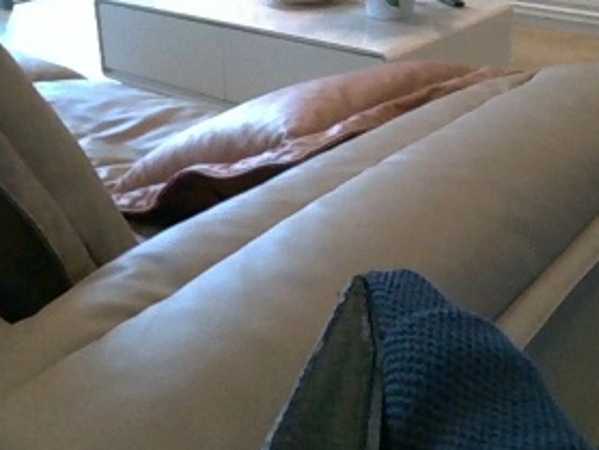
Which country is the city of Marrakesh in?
Morocco
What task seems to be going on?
No clear task can be made out from this view of a living area.
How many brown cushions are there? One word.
One
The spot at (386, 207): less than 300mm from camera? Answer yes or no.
no
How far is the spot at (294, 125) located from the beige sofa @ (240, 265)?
approx. 473mm
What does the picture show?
A beige leather-look sofa with a brown cushion on it, a blue textured object in the foreground and a low white table behind.
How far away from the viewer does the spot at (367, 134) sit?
approx. 965mm
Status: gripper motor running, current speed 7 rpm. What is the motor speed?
The motor speed is 7 rpm.
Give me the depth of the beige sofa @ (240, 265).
approx. 624mm
